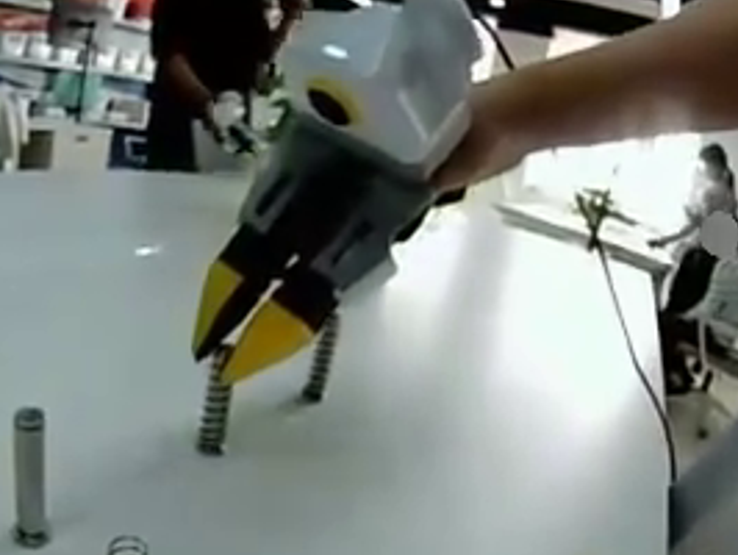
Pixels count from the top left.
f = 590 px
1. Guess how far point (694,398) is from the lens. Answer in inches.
131.9
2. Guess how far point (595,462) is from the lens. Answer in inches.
15.6
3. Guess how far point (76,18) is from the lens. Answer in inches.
126.2
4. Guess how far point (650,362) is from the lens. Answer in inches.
28.9
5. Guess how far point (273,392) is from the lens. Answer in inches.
14.8
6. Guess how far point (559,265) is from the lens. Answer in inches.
55.2
